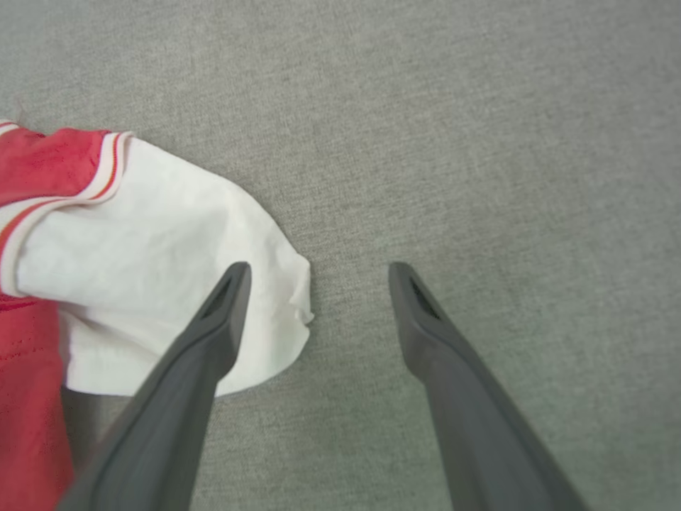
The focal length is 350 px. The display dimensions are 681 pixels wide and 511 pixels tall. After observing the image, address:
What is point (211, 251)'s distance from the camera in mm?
133

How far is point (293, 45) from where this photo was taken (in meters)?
0.164

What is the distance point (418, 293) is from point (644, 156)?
11.2 centimetres

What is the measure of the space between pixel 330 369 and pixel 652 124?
0.157 meters

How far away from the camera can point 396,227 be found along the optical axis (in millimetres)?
139

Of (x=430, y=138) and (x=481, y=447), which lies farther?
(x=430, y=138)

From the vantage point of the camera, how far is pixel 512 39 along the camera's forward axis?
0.153 m

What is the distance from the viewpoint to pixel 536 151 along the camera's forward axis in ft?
0.458

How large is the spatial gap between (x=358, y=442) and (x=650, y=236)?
0.422ft

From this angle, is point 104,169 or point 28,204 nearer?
point 28,204

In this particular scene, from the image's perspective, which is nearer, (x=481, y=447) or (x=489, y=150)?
(x=481, y=447)

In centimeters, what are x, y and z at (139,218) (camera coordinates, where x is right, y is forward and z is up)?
(-8.0, 13.1, 1.5)

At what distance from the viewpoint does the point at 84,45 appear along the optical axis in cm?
18.3

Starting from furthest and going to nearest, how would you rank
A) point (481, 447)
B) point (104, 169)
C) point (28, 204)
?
1. point (104, 169)
2. point (28, 204)
3. point (481, 447)

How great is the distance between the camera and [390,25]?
0.162 metres

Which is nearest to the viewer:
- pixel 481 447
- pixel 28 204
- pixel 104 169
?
pixel 481 447

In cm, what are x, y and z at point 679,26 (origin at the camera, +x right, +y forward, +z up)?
(14.6, 14.8, 9.8)

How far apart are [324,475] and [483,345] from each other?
0.075 meters

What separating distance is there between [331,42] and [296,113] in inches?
1.63

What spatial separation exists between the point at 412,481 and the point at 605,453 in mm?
64

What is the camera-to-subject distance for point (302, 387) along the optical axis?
0.434 ft

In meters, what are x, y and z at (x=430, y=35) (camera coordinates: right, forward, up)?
(0.041, 0.158, 0.101)

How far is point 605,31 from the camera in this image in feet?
0.493
